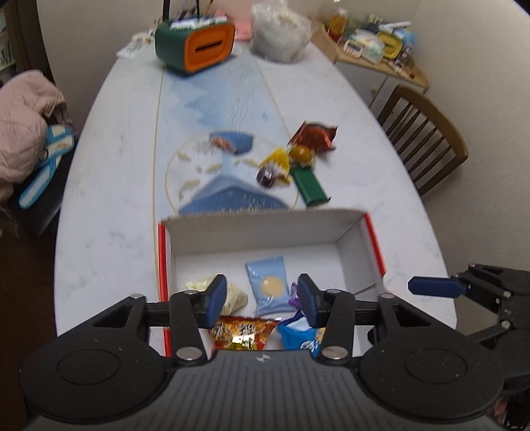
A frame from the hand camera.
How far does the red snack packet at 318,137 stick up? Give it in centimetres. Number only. 5.6
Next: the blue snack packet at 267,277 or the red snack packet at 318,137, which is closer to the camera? blue snack packet
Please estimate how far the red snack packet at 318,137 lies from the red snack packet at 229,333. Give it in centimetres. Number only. 40.4
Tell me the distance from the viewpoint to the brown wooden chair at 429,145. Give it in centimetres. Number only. 93.4
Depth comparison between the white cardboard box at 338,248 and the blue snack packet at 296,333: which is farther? white cardboard box
